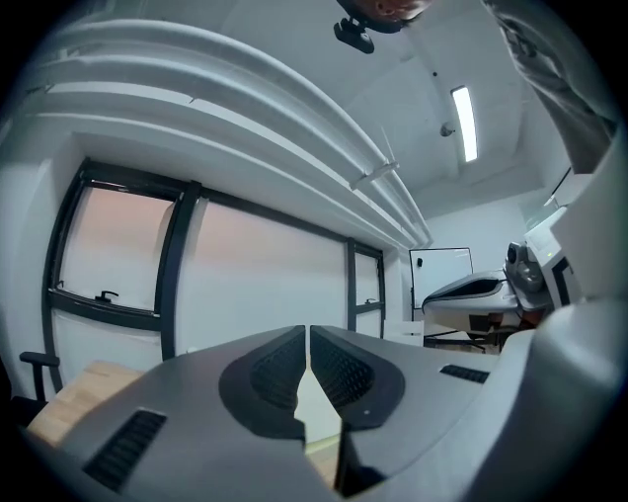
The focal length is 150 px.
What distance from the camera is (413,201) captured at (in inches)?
55.64

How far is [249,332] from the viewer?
0.938 metres

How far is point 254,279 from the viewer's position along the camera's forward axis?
1.050m

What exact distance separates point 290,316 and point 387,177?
1.420 metres

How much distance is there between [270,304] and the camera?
3.583 feet

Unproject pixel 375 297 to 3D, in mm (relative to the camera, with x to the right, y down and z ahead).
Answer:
(954, 723, 2141)

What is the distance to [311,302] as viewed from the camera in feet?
4.467

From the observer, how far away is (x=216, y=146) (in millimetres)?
681

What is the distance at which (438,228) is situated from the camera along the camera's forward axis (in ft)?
8.309

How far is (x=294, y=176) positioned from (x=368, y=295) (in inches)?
71.00

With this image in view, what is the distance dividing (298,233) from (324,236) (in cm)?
34.8

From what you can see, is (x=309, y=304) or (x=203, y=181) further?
(x=309, y=304)

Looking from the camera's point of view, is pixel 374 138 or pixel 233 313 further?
pixel 374 138

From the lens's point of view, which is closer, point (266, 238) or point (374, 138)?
point (266, 238)

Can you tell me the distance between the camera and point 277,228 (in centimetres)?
126.7

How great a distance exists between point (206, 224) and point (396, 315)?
8.778ft

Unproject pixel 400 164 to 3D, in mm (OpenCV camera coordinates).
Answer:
(1581, -1579, 2279)

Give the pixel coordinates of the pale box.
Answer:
(315, 409)
